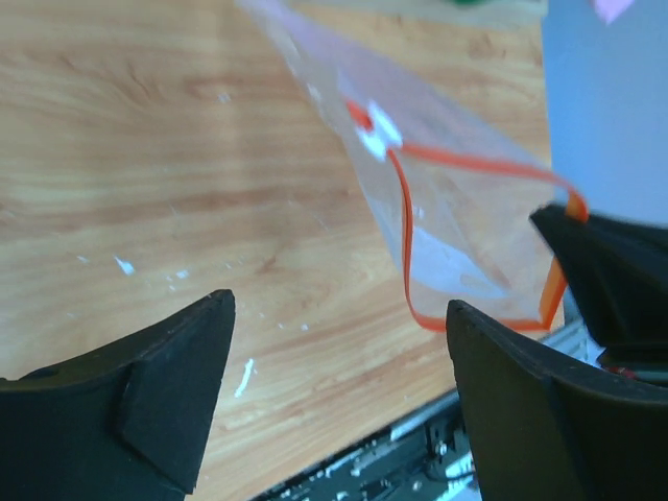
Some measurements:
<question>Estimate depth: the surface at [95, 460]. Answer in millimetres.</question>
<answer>69</answer>
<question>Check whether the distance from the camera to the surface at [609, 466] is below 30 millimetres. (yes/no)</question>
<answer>no</answer>
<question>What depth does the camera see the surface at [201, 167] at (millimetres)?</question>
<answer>335</answer>
